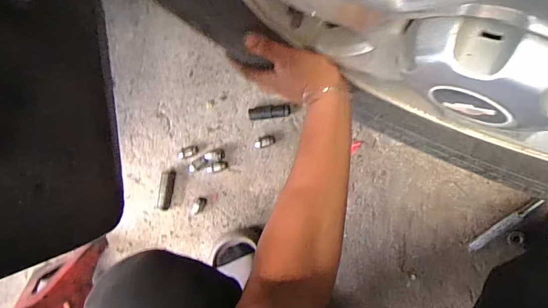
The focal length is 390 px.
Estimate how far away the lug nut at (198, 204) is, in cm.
76.8
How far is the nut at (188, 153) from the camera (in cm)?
76.6
